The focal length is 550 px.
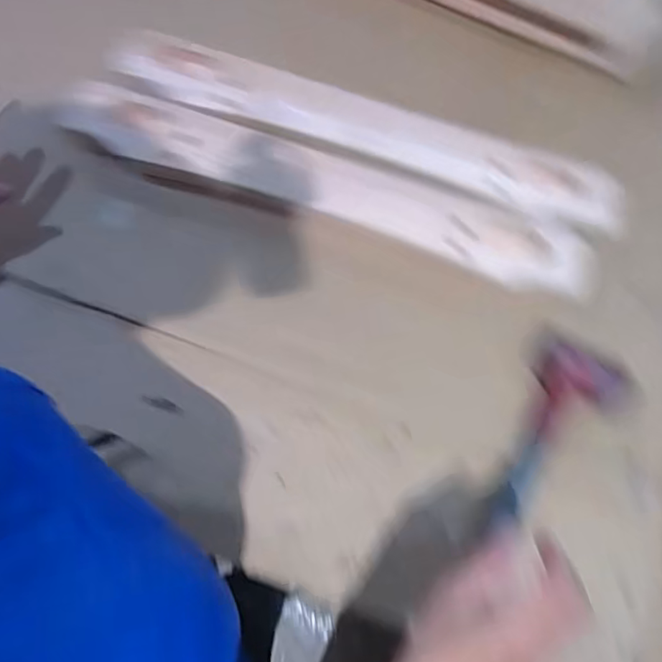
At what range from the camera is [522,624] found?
31.7cm

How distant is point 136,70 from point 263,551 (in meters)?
0.445

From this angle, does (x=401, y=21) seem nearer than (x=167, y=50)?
No

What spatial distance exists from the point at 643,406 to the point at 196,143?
0.471 m

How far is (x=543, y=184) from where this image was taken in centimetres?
51.4

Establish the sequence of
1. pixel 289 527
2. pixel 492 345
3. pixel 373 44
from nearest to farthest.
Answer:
pixel 289 527 → pixel 492 345 → pixel 373 44

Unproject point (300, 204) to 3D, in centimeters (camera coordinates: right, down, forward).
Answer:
(-2.7, -11.3, 49.4)

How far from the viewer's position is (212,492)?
0.450 meters

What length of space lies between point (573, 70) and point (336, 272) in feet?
1.157

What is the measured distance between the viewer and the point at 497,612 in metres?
0.323

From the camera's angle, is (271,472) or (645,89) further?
(645,89)

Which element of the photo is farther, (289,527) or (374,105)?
(374,105)

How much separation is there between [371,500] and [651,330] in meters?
0.289

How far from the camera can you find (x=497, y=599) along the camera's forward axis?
327 millimetres

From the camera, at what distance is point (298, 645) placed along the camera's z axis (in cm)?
111.4

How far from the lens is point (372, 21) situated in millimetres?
609

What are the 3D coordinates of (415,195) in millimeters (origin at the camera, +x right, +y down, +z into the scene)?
(77, -123, 501)

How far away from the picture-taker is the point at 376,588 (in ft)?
1.425

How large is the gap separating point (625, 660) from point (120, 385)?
45.9 cm

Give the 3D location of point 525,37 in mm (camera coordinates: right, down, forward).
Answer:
(207, -312, 586)

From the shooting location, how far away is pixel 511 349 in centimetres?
49.6

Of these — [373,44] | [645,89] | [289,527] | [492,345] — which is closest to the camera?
[289,527]

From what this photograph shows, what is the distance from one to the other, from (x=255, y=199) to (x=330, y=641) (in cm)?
99.7
